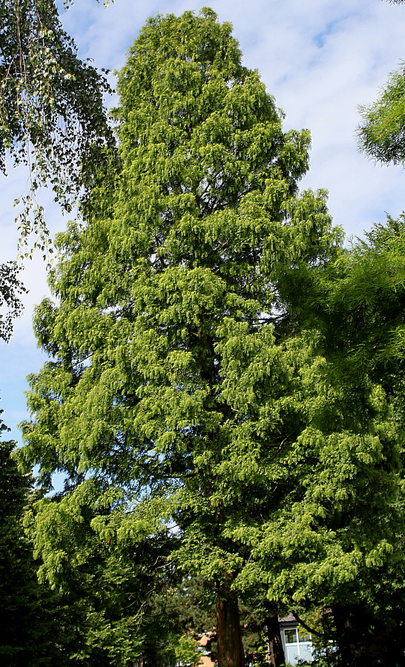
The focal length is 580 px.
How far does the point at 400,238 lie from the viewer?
16.5 ft

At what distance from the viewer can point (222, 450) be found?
815 centimetres

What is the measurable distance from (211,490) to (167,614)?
3.12m

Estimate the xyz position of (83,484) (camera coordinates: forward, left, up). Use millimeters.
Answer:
(8328, 1720, -2181)

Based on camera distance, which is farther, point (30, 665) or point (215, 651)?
point (215, 651)

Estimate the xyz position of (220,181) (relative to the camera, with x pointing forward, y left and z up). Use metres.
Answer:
(10.07, -0.32, 2.65)

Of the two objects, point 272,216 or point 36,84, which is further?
point 272,216

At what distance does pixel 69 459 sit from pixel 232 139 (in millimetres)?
6001

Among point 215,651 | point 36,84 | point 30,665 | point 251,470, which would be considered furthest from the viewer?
point 215,651

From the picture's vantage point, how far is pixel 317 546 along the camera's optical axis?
7.64 meters

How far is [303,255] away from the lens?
30.6 feet

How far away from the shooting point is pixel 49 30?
22.2 ft

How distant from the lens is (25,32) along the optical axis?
718cm

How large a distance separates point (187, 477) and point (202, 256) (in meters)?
3.51

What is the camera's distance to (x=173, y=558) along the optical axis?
812cm

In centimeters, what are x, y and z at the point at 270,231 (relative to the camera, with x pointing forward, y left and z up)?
(919, -108, 163)

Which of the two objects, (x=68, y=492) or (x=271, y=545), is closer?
(x=271, y=545)

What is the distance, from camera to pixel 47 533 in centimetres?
812

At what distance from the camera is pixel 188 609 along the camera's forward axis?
23.8 m

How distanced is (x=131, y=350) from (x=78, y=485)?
2.16 meters

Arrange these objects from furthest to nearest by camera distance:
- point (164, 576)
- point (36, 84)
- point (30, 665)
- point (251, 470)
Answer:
point (30, 665), point (164, 576), point (251, 470), point (36, 84)

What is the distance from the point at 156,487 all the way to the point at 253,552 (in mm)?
1897

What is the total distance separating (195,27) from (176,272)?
17.9ft
